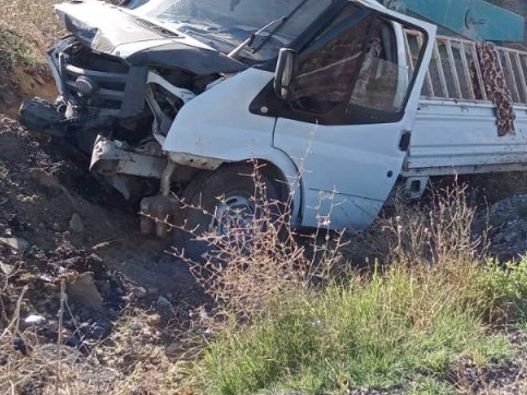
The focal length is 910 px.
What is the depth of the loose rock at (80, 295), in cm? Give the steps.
Edge pixels: (61, 278), (104, 313)
Physical size: about 34.5 cm
Apparent size = sqrt((104 - 61)^2 + (313 - 278)^2) = 55 px
Distance = focal length * physical size / apparent size = 910 * 34.5 / 55 = 570.8 cm
